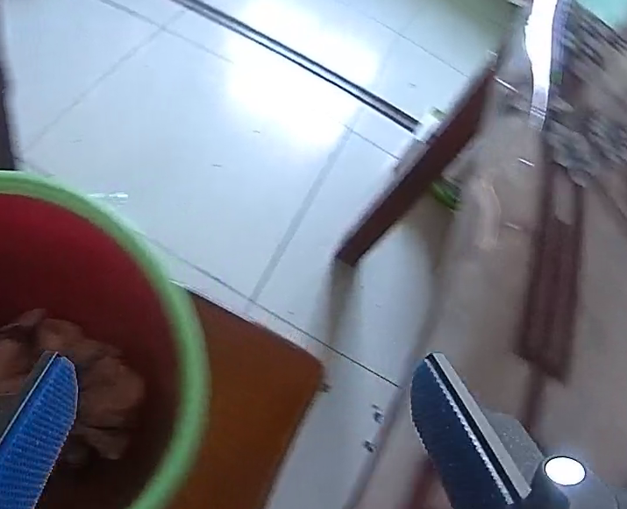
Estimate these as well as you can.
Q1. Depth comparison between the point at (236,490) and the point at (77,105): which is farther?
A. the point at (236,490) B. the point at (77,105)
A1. B

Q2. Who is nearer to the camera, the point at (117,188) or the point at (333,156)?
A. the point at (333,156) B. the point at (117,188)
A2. B

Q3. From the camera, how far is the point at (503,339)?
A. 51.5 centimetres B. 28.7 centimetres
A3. B

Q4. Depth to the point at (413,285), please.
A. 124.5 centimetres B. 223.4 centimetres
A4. A

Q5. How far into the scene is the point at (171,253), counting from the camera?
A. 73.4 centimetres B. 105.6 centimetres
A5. B

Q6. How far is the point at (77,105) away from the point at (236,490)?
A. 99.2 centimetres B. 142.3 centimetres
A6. A

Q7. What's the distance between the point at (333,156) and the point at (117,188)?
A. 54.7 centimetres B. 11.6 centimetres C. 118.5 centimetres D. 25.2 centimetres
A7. A

